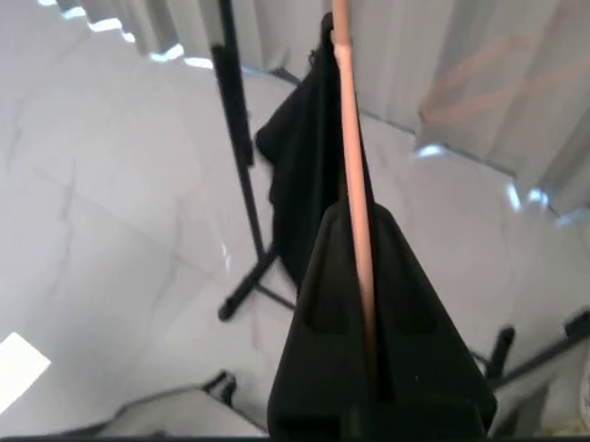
[request] Range to point (505, 111)?
A. 6.7 feet
B. 4.2 feet
C. 2.6 feet
D. 1.6 feet
[reply] B
[request] I'd like to know the distance between point (10, 47) and point (505, 111).
A. 1.6 feet
B. 3.3 feet
C. 7.0 feet
[reply] C
[request] Point (82, 166) or point (10, 47), which one's closer?
A. point (82, 166)
B. point (10, 47)
[reply] A
[request] Point (368, 97) vs point (46, 341): is the first one nearer the camera?
A. Yes
B. No
[reply] B
[request] What's the z-distance of point (537, 228) from the camera?
A. 7.6 feet
B. 4.3 feet
[reply] B
